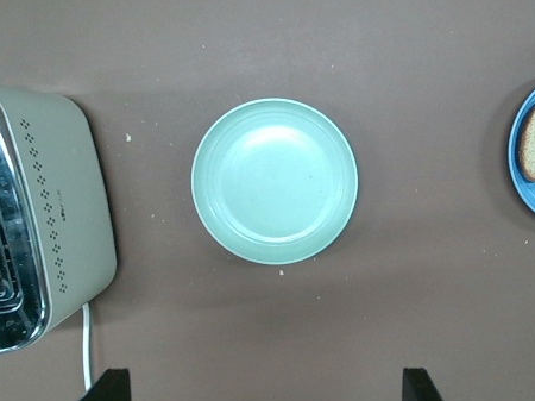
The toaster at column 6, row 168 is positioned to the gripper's left.
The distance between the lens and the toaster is thirty-nine centimetres.
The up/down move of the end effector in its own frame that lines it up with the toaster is seven centimetres up.
